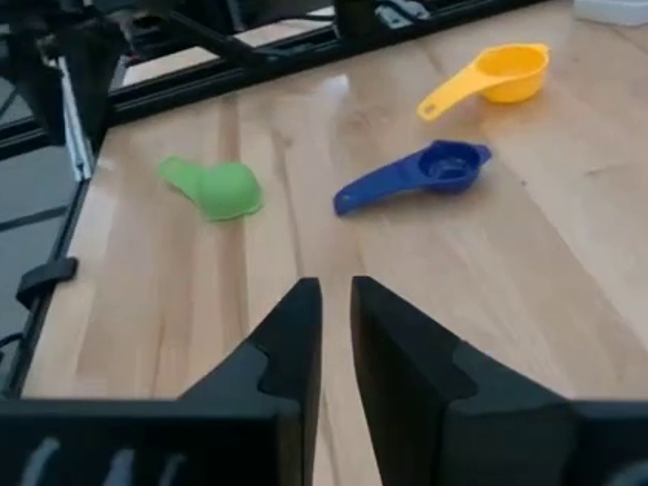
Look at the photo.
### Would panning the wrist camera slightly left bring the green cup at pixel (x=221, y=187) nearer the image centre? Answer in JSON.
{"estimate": "yes"}

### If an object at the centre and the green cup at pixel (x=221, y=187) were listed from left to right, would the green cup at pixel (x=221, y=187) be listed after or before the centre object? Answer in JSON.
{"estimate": "before"}

